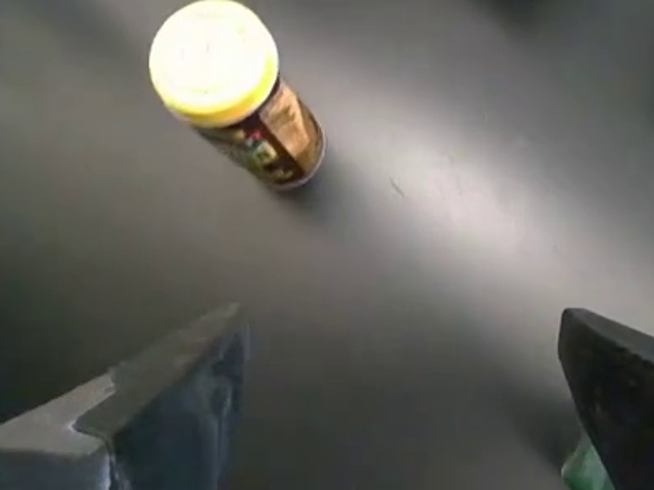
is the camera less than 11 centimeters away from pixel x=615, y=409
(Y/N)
Y
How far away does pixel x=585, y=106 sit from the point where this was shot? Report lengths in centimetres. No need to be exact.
~29 centimeters
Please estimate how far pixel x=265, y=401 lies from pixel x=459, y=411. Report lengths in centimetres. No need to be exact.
~10 centimeters
